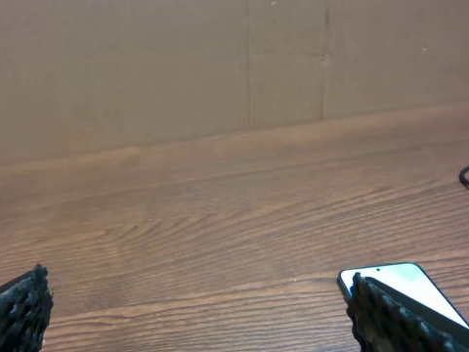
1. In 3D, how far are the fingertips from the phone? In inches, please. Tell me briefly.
Right now, the phone is 10.5 inches from the gripper tips.
